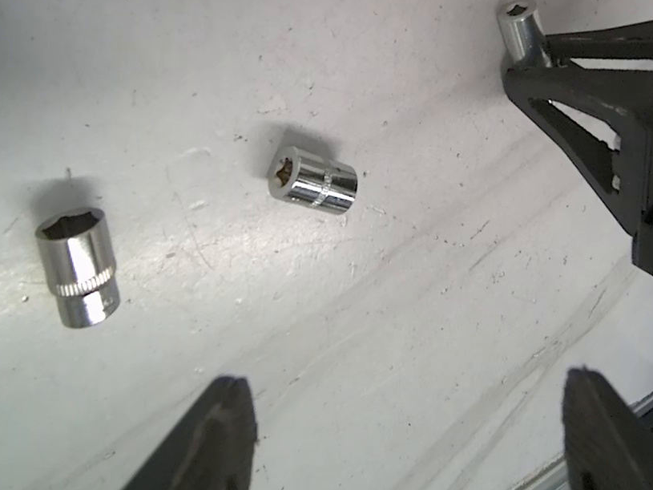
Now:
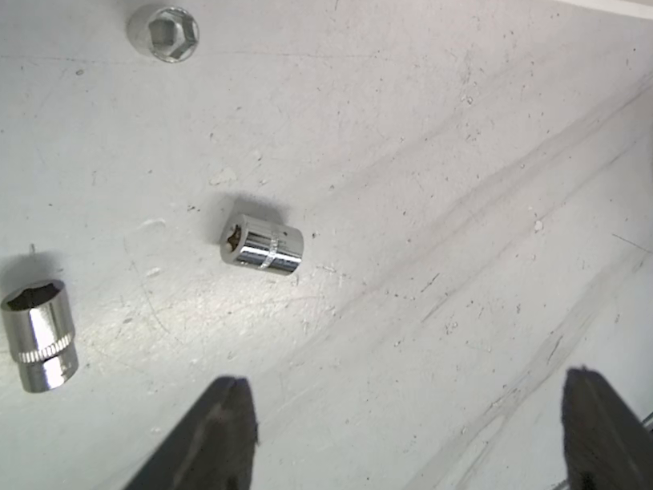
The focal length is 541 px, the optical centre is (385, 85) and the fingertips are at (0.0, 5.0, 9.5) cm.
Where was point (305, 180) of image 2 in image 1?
[358, 113]
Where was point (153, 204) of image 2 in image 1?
[198, 130]
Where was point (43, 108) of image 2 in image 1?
[77, 15]
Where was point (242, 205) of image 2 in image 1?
[291, 137]
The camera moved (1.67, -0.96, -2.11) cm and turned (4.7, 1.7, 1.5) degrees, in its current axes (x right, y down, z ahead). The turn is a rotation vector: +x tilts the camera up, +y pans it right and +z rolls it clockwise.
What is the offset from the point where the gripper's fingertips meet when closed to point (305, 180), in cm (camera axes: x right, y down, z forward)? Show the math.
Same point in image 1: (358, 113)
Lens distortion: small
Corrected for the turn = (358, 113) rotated by (-4.7, -1.7, -1.5) degrees = (343, 159)
Shift in x = 343 − 305 = 38 px
Pixels from centre = 343 − 385 = -42 px
Depth = (focal length × move right − pixels from centre × move ahead) / shift = (541 × 1.67 − (-42) × (-2.11)) / 38 = (903.47 − 88.62) / 38 = 814.85 / 38 = 21.4 cm
Right of the camera ≈ -3.2 cm
Down from the camera ≈ 3.5 cm
Offset = (right, down, depth) − fingertips = (-3.2, 3.5, 21.4) − (0.0, 5.0, 9.5) = (-3.2, -1.5, 11.9) cm
Is that point where the fingertips would close? no
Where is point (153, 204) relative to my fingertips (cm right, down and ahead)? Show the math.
Same point in image 1: (198, 130)
Lens distortion: small
Corrected for the turn = (198, 130) rotated by (-4.7, -1.7, -1.5) degrees = (180, 181)
Shift in x = 180 − 153 = 27 px
Pixels from centre = 180 − 385 = -205 px
Depth = (focal length × move right − pixels from centre × move ahead) / shift = (541 × 1.67 − (-205) × (-2.11)) / 27 = (903.47 − 432.55) / 27 = 470.92 / 27 = 17.4 cm
Right of the camera ≈ -7.5 cm
Down from the camera ≈ 3.6 cm
Offset = (right, down, depth) − fingertips = (-7.5, 3.6, 17.4) − (0.0, 5.0, 9.5) = (-7.5, -1.4, 7.9) cm
Is that point where the fingertips would close? no
